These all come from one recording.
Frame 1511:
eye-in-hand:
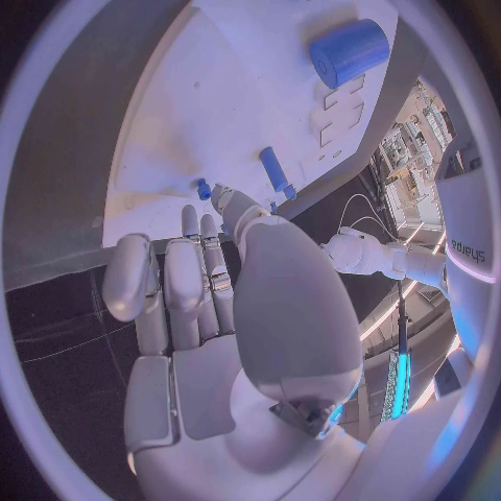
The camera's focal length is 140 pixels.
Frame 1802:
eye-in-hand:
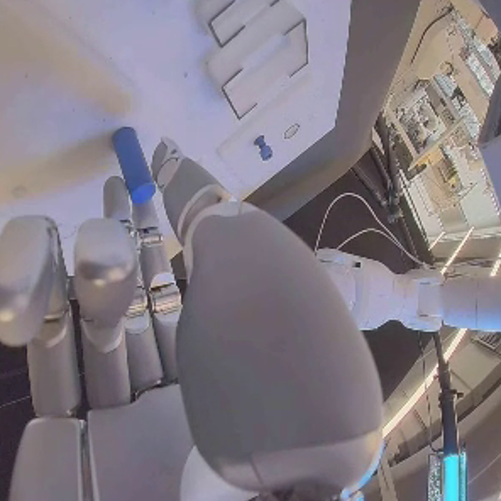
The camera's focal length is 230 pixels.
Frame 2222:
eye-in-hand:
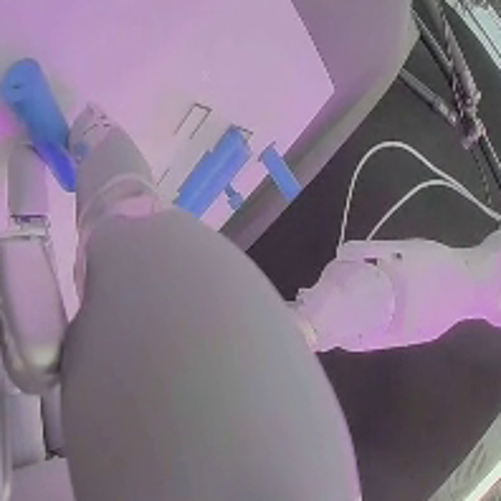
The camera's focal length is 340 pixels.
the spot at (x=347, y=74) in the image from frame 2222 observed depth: 399 millimetres
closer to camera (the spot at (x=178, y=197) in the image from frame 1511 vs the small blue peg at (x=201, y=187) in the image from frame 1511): the small blue peg at (x=201, y=187) in the image from frame 1511
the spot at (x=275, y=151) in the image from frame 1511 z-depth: 165 millimetres
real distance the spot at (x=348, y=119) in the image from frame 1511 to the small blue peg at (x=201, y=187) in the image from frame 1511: 188 millimetres
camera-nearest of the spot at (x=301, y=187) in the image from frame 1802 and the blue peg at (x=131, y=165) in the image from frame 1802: the blue peg at (x=131, y=165) in the image from frame 1802
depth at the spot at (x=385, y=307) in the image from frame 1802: 407 millimetres
